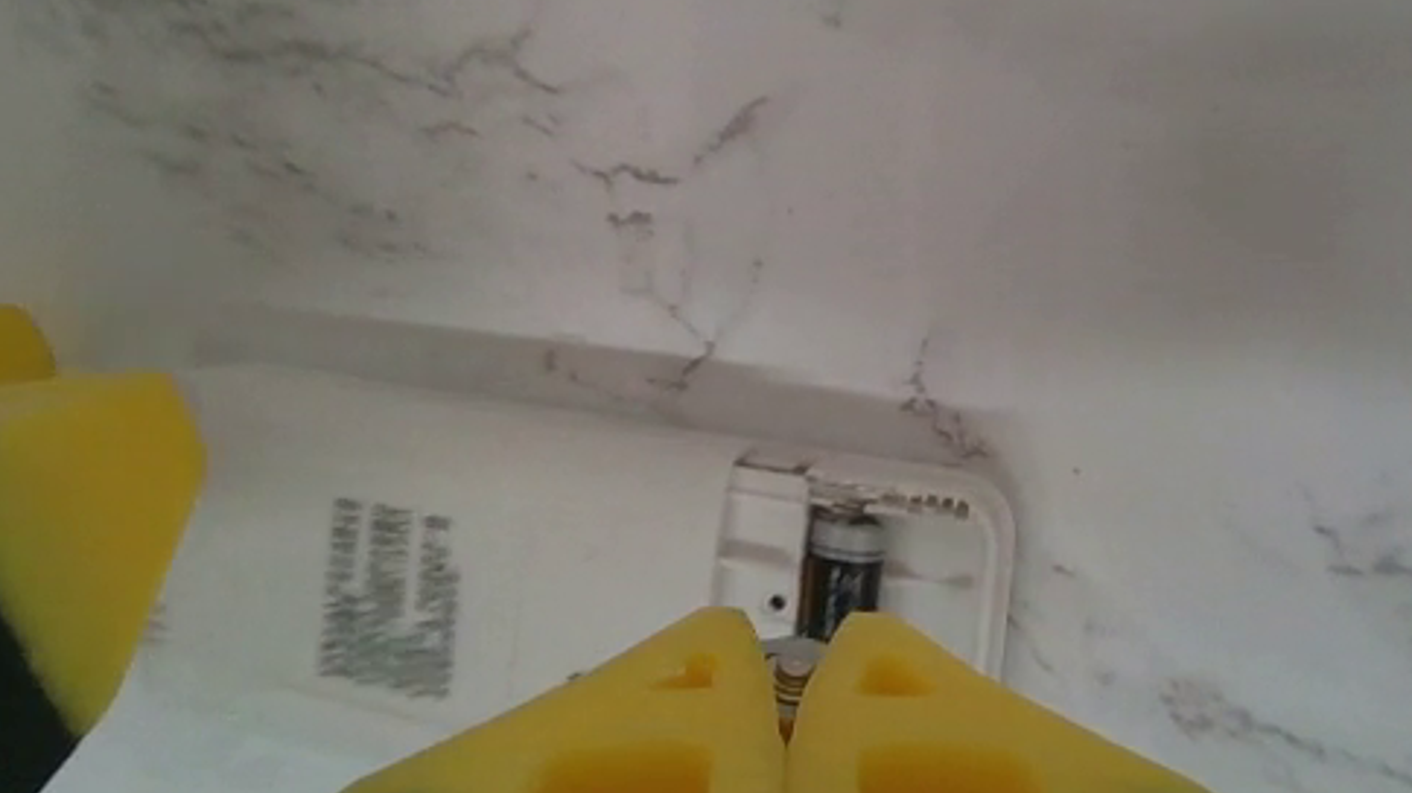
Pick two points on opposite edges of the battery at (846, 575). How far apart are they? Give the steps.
Real size ≈ 1.0 cm
Edges: (802, 569), (880, 580)
Size in pixels = √((880 − 802)² + (580 − 569)²) = 79 px
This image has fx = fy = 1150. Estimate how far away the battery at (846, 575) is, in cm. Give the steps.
Depth = focal length × real size / size in pixels = 1150 × 1.0 / 79 = 14.6 cm
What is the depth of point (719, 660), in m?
0.082
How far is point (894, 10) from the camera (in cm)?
16.2
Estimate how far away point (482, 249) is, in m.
0.177
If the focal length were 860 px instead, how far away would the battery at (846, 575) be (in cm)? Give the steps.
Depth = focal length × real size / size in pixels = 860 × 1.0 / 79 = 10.9 cm
